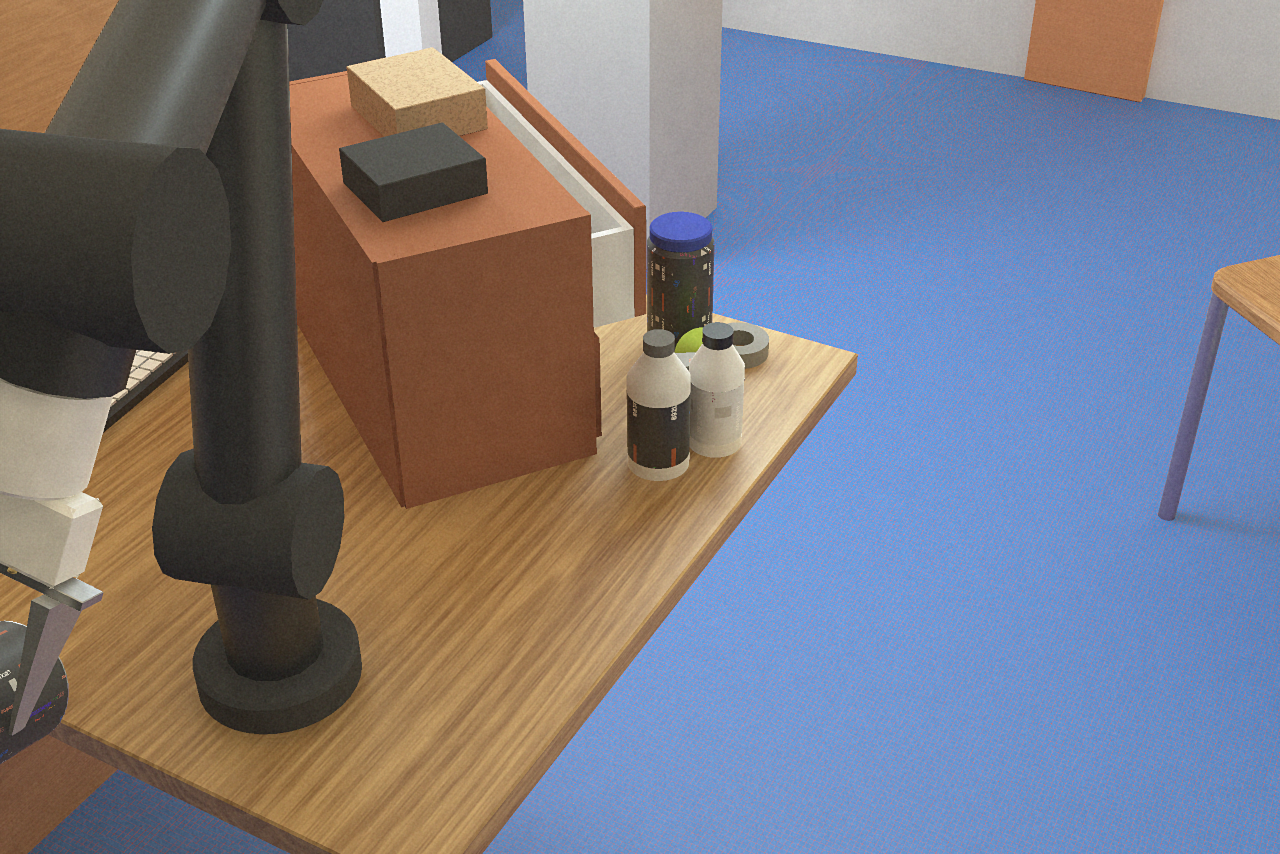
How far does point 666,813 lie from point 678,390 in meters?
0.831

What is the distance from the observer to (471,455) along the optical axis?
1.491 meters

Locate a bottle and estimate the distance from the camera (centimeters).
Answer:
(658, 410), 147.5 centimeters

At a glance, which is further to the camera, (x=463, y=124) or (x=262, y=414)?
(x=463, y=124)

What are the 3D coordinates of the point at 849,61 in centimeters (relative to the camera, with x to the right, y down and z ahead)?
(55.6, -97.1, 414.3)

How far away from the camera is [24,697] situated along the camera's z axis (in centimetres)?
83.8

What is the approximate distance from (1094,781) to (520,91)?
1225 mm

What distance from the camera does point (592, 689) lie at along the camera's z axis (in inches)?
51.17

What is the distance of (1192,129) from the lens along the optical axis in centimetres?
379.8

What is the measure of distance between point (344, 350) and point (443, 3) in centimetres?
269.2

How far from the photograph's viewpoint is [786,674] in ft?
7.549

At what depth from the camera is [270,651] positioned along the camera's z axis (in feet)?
4.064

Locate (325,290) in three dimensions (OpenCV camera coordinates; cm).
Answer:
(-31.4, -13.6, 155.8)

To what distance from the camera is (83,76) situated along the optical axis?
84.2 centimetres

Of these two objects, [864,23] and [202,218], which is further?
[864,23]

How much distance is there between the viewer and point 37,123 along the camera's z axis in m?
1.715

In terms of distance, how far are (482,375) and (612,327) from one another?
0.334 metres

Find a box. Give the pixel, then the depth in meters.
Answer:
[413, 171], 1.393 meters

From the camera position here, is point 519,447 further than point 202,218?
Yes
